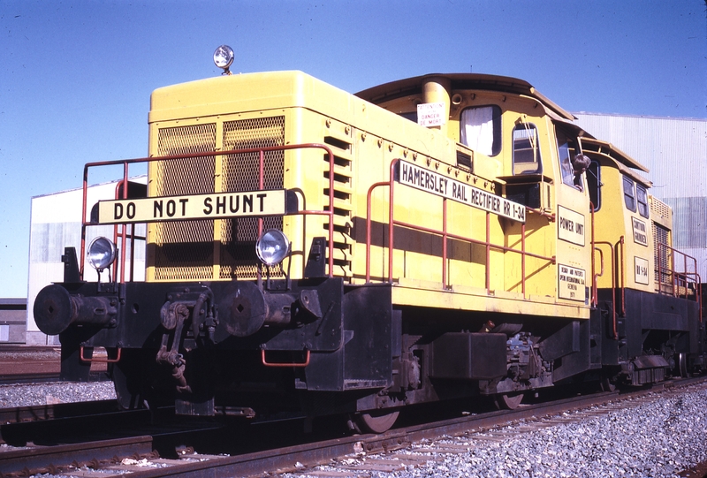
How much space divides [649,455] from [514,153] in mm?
3612

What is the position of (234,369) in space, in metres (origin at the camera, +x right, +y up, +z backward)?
(-0.90, -0.99, -5.83)

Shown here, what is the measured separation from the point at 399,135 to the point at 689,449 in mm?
3757

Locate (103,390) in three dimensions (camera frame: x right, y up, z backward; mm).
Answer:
(-3828, -2331, -11750)

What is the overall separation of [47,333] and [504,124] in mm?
5215

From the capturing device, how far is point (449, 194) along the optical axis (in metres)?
6.54

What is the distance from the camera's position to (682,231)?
96.5ft

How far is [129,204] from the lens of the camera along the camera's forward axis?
590 cm

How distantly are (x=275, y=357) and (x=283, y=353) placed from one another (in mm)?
68

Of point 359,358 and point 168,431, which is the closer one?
point 359,358

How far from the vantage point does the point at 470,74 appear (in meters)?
8.30

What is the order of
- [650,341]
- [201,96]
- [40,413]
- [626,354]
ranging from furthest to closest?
[650,341] > [626,354] > [40,413] > [201,96]

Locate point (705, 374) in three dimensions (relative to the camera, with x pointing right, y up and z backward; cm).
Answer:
(812, -312, -1767)

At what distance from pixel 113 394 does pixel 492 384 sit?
613 cm

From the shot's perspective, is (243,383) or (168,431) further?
(168,431)

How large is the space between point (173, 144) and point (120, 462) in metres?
2.59

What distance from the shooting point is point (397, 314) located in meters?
5.72

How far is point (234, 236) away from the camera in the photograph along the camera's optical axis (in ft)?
19.7

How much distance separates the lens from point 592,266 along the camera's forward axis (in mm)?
9797

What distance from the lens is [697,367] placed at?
15.5 metres

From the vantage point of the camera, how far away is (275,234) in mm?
5285

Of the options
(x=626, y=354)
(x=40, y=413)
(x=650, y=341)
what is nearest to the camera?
(x=40, y=413)
